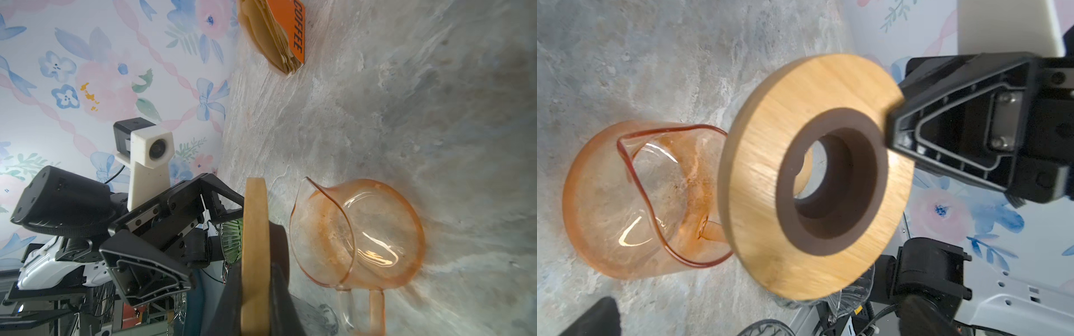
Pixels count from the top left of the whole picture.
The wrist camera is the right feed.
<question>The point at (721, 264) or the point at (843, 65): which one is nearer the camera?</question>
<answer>the point at (843, 65)</answer>
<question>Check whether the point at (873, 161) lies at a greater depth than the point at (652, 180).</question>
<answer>no</answer>
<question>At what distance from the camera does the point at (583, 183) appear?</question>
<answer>176 mm</answer>
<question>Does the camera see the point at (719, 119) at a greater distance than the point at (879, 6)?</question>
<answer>no</answer>
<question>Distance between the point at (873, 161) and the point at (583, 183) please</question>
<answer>181 mm</answer>
